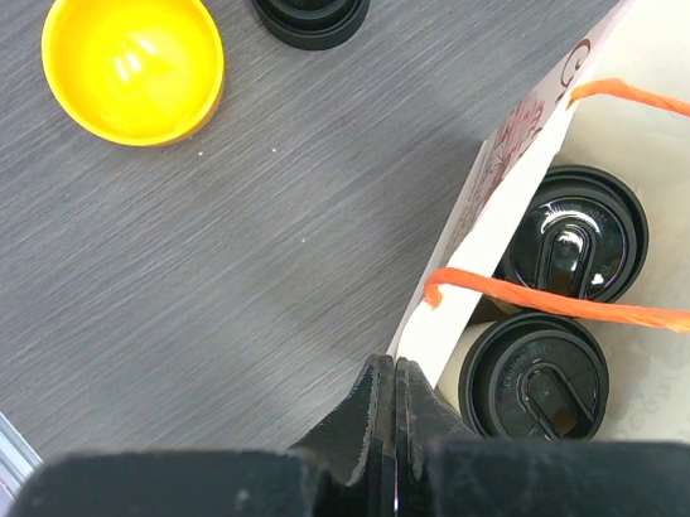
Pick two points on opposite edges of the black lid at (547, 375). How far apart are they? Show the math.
Physical size ≈ 8.1 cm
Edge pixels: (461, 370), (607, 379)
Size in pixels = √((607 − 461)² + (379 − 370)²) = 146 px
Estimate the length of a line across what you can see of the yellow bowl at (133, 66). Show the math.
Physical size ≈ 11.0 cm
Edge pixels: (46, 73), (223, 73)
Size in pixels = 223 − 46 = 177 px
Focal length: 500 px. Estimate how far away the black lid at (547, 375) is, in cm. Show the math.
Distance from the camera = focal length × physical size ÷ size in pixels = 500 × 8.1 ÷ 146 = 27.7 cm
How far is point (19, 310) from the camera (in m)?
0.375
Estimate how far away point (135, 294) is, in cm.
38.2
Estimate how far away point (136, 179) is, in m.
0.376
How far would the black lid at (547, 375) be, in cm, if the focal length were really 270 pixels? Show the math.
Distance from the camera = focal length × physical size ÷ size in pixels = 270 × 8.1 ÷ 146 = 15.0 cm
